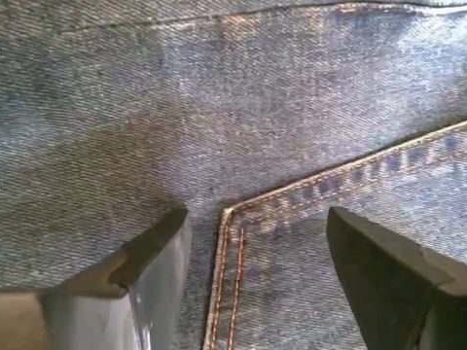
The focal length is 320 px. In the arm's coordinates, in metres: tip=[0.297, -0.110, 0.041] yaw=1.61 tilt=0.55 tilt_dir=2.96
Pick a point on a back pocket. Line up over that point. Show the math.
Back pocket: at (373, 175)
Where the gripper would land: (253, 230)
Offset right in the picture ≈ 0.048 m
Offset up in the picture ≈ 0.021 m
Picture right, in the arm's axes = (cos(yaw), sin(yaw)) = (cos(1.61), sin(1.61)) = (-0.039, 0.999)
Picture up, in the arm's axes = (-sin(yaw), cos(yaw)) = (-0.999, -0.039)
Move = offset right * picture right + offset up * picture up = 0.048 * (-0.039, 0.999) + 0.021 * (-0.999, -0.039) = (-0.023, 0.047) m
Goal = tip + move = (0.297, -0.110) + (-0.023, 0.047) = (0.274, -0.063) m
Length of the move = sqrt((-0.023)^2 + 0.047^2) = 0.052 m
Lined up before moving (within 0.02 m)? 0.052 >= 0.02, so no
